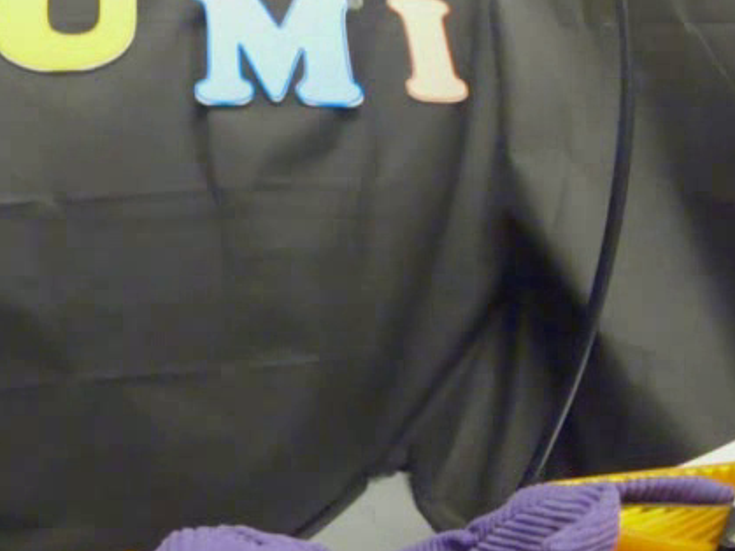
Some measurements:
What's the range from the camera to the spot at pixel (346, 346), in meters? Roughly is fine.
1.12 m
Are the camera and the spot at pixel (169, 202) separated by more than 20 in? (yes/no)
Yes
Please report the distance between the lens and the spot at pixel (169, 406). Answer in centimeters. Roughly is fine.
96 cm
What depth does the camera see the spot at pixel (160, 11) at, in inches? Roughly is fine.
33 in
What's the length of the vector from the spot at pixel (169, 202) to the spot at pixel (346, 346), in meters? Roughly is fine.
0.48 m
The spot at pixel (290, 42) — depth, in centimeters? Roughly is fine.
96 cm
